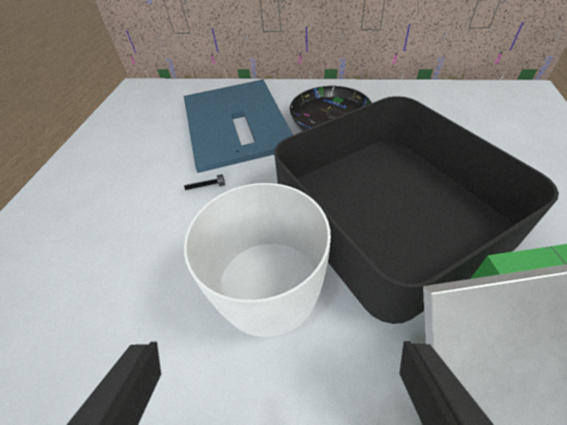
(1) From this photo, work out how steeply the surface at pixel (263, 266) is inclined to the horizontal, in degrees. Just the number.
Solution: 0
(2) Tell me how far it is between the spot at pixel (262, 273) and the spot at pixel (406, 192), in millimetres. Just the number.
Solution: 195
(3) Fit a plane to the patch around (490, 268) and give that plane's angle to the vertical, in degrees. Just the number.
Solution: 1
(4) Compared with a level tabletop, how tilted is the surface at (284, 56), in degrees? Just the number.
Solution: 90
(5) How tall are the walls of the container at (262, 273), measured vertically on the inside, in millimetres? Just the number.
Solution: 80
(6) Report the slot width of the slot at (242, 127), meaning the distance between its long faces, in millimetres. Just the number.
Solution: 21
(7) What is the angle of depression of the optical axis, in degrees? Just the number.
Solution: 49
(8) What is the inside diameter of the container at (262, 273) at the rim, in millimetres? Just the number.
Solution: 109
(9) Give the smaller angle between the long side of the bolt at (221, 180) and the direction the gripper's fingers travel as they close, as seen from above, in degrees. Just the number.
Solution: 13
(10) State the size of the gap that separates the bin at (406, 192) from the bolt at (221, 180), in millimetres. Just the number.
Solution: 70
